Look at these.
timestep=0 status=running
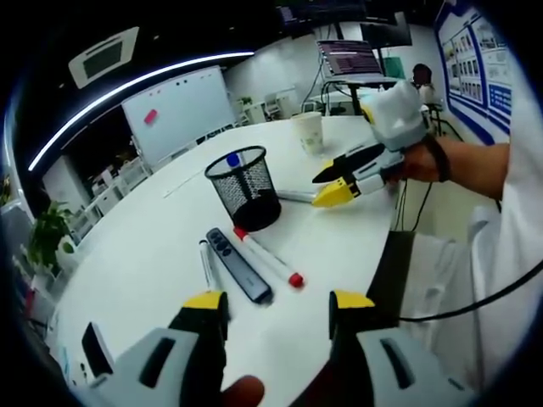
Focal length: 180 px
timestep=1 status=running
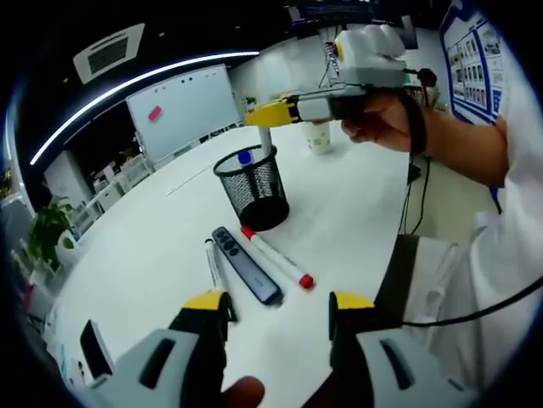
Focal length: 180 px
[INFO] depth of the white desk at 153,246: 29.1 centimetres
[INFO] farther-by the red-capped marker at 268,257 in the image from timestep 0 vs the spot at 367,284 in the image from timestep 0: 4.9 centimetres
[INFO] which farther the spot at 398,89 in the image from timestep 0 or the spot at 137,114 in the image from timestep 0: the spot at 137,114 in the image from timestep 0
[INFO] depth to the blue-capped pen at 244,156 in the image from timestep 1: 18.8 centimetres
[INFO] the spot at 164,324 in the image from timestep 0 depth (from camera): 15.5 centimetres
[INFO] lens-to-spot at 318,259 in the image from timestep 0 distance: 18.9 centimetres
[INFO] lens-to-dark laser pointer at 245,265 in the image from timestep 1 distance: 19.4 centimetres
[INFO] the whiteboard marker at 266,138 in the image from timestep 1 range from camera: 21.2 centimetres
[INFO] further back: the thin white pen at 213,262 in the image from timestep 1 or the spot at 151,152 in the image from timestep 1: the spot at 151,152 in the image from timestep 1
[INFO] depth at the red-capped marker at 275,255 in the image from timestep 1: 19.3 centimetres
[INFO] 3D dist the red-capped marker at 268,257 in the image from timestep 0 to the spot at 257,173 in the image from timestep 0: 9.9 centimetres
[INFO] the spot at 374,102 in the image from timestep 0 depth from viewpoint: 15.7 centimetres
